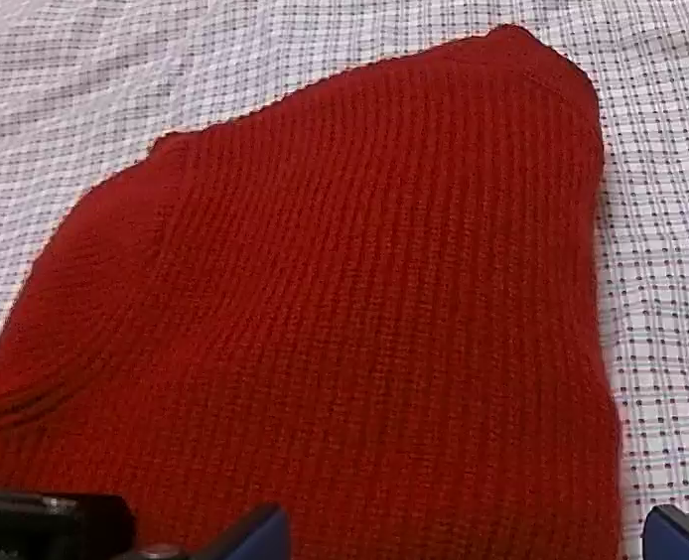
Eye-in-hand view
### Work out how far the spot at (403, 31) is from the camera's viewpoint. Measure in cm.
37.7 cm

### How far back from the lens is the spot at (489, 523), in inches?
7.5 in

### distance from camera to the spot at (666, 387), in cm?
24.3 cm

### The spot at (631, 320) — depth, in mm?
258 mm

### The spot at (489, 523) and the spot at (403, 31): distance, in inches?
10.7 in

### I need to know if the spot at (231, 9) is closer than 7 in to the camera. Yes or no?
No

